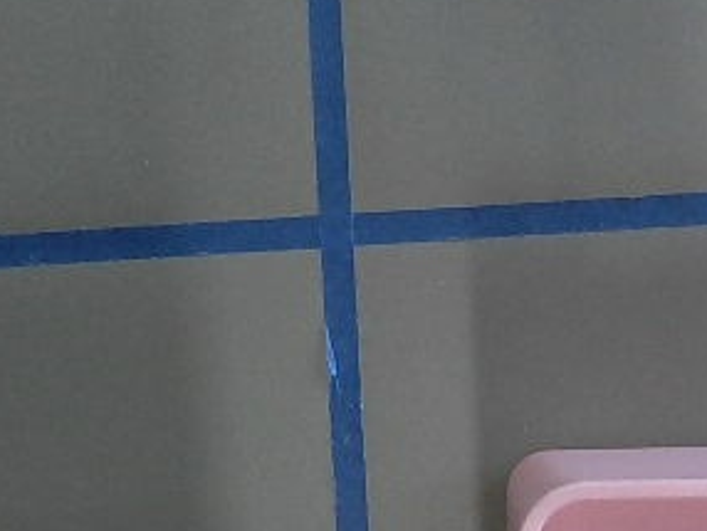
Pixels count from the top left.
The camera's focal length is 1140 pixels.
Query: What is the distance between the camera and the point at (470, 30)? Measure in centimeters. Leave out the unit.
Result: 34.8
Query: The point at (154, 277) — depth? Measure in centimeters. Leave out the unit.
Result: 35.0
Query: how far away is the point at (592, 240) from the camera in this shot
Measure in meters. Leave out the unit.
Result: 0.348
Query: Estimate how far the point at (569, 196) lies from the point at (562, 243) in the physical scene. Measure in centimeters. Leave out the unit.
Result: 1.4
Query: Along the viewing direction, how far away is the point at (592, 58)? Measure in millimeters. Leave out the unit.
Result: 347
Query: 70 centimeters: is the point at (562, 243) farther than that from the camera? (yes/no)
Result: no
